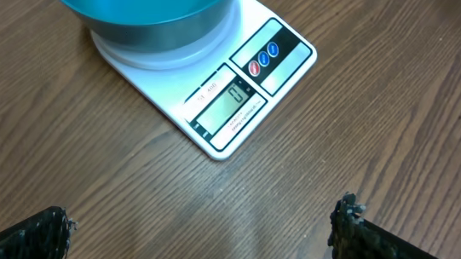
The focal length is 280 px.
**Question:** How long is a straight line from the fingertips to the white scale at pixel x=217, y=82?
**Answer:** approximately 17.9 centimetres

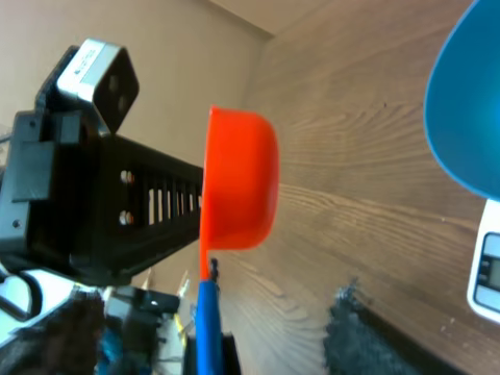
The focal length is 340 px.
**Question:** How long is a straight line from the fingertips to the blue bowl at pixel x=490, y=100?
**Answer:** approximately 26.1 centimetres

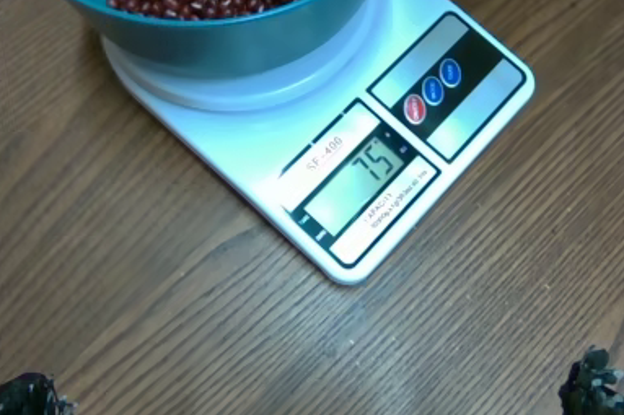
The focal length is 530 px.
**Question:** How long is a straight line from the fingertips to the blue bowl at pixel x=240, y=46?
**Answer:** approximately 14.6 centimetres

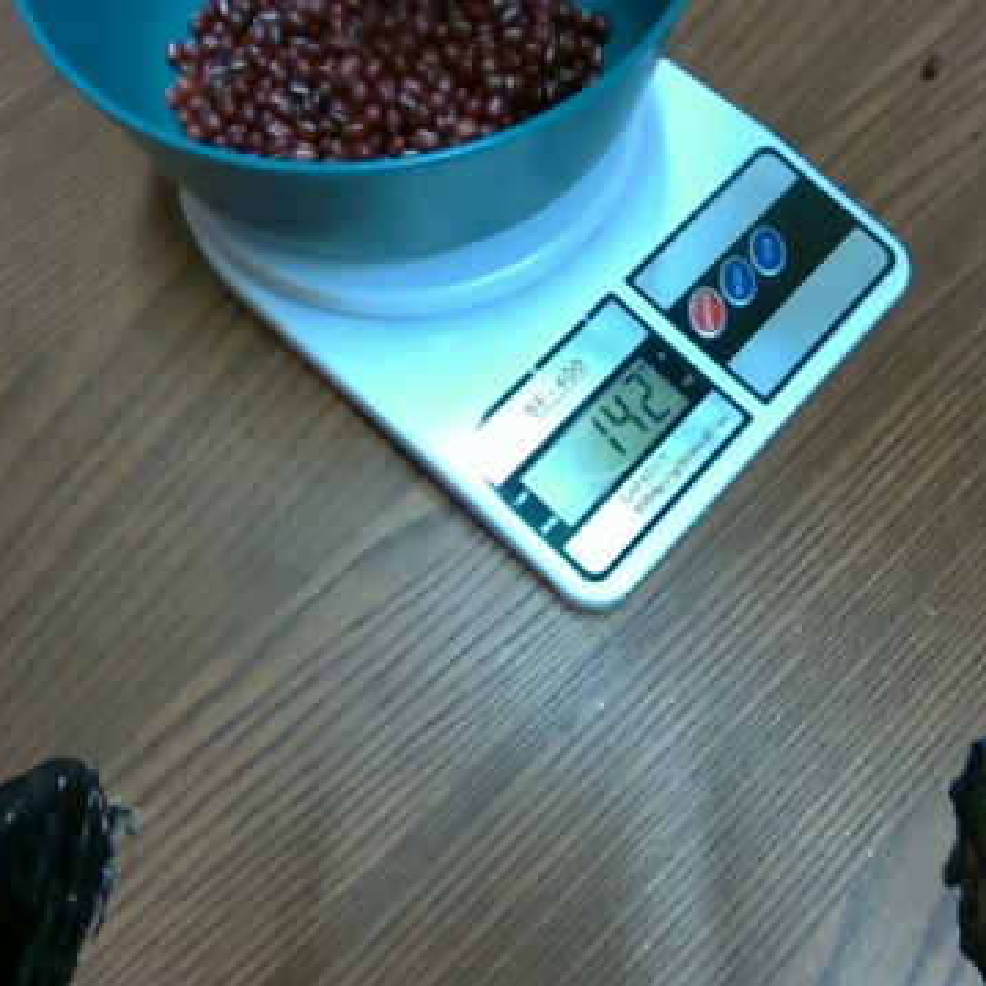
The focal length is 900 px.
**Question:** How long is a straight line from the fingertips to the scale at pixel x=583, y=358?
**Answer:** approximately 17.9 centimetres

